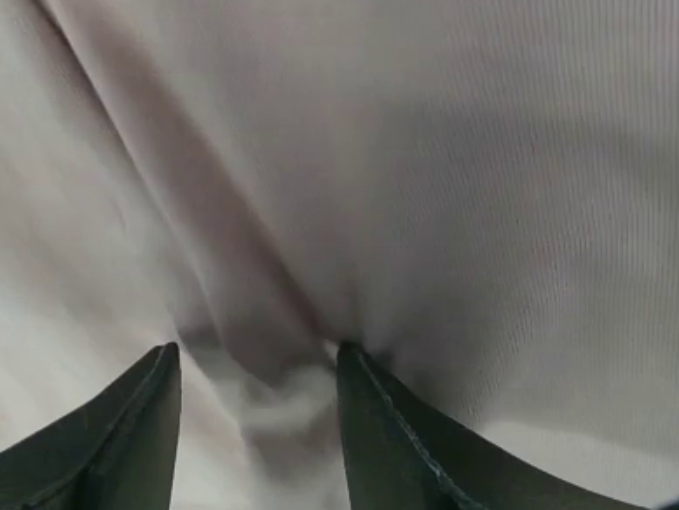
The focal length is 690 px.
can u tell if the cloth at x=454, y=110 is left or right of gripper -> I'd say right.
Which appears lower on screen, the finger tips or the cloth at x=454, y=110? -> The finger tips are lower in the frame.
